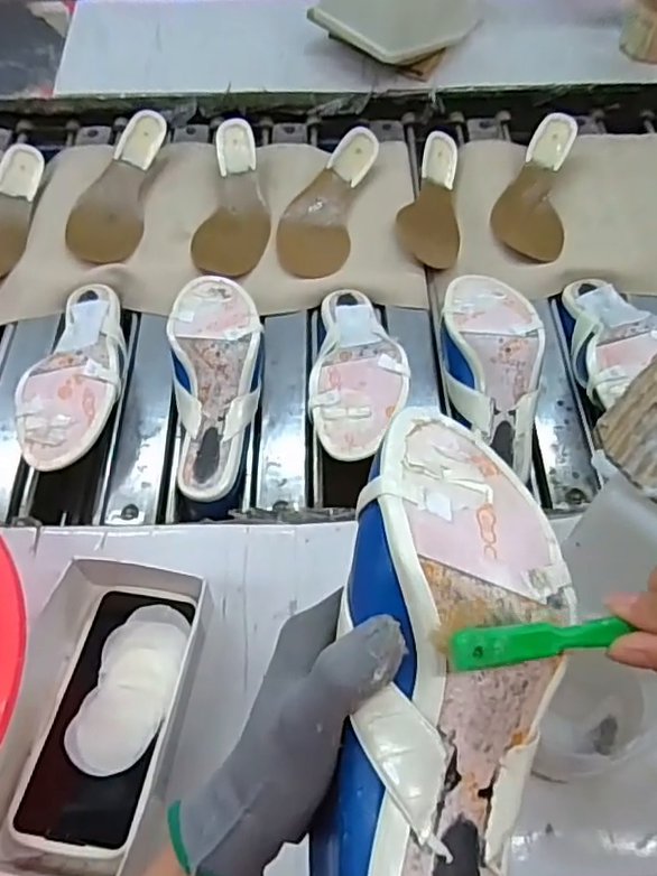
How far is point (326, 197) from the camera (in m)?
0.767
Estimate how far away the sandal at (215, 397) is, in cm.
62.2
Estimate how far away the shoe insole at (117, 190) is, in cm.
80.4
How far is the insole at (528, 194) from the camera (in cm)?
79.6
